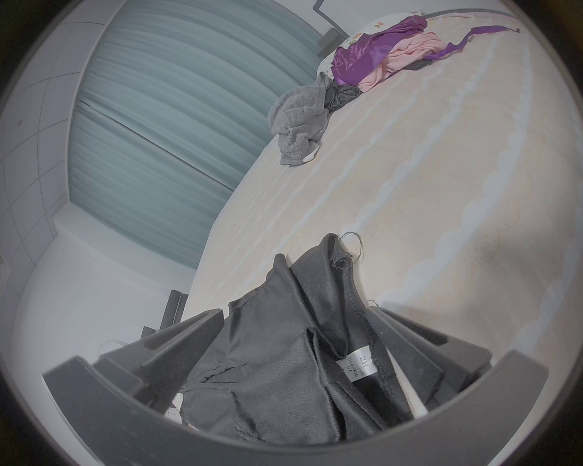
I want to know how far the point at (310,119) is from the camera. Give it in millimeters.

The estimated depth of the point at (310,119) from the camera is 313 mm.

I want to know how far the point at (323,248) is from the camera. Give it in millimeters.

The estimated depth of the point at (323,248) from the camera is 141 mm.

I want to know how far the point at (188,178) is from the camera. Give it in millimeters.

The estimated depth of the point at (188,178) from the camera is 1419 mm.

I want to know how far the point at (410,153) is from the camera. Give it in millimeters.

The estimated depth of the point at (410,153) from the camera is 122 mm.

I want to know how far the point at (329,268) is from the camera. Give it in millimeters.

The estimated depth of the point at (329,268) from the camera is 130 mm.

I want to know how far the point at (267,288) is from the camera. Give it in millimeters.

The estimated depth of the point at (267,288) from the camera is 191 mm.

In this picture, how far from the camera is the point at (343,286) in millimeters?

From the viewpoint of this photo, the point at (343,286) is 120 mm away.

